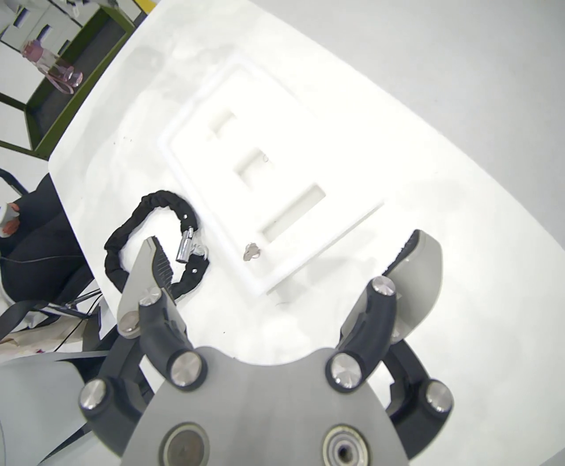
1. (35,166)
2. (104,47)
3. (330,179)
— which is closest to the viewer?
(330,179)

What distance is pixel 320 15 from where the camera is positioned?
1.000ft

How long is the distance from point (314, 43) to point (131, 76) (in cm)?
39.0

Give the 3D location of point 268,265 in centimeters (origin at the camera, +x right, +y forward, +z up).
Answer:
(-0.5, 27.2, -5.1)

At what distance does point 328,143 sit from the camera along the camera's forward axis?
264mm

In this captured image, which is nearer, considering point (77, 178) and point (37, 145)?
point (77, 178)

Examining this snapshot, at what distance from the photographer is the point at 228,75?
0.328 meters

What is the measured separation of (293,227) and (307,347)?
16.6cm

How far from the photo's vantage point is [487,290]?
218mm

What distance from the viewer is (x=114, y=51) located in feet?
2.322

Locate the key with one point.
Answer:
(251, 251)

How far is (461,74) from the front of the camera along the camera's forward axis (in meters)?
0.237

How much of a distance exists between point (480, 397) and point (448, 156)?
0.284m

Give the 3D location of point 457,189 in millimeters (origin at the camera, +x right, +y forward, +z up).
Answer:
(220, 233, 44)

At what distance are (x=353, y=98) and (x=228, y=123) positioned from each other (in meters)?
0.181

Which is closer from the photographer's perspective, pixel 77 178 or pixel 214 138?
pixel 214 138

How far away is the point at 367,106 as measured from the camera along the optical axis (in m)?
0.268

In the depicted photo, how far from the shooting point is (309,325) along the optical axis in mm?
285
